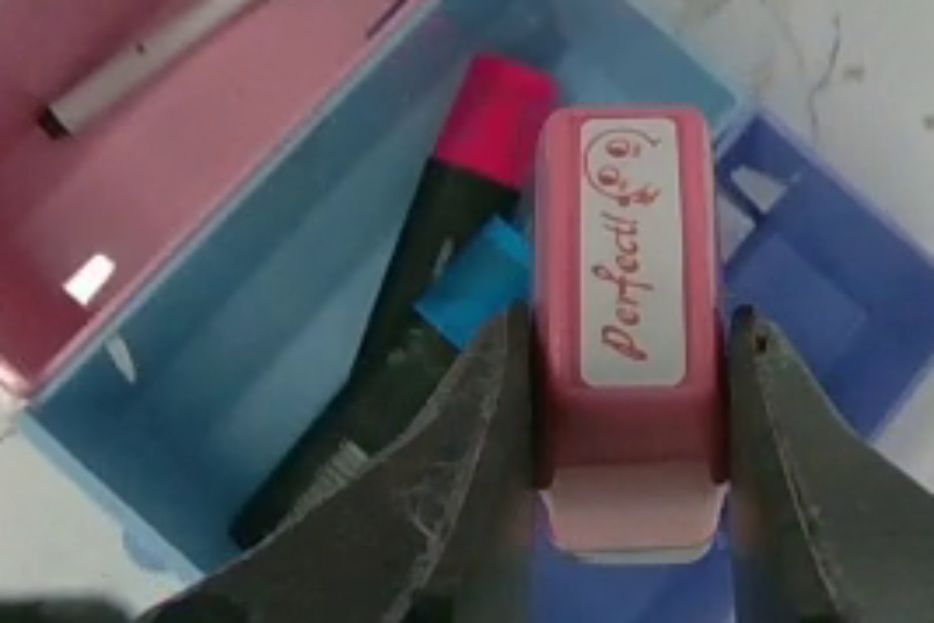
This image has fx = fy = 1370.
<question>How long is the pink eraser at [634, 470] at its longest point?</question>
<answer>5 cm</answer>
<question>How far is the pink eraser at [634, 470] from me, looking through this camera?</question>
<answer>14 cm</answer>
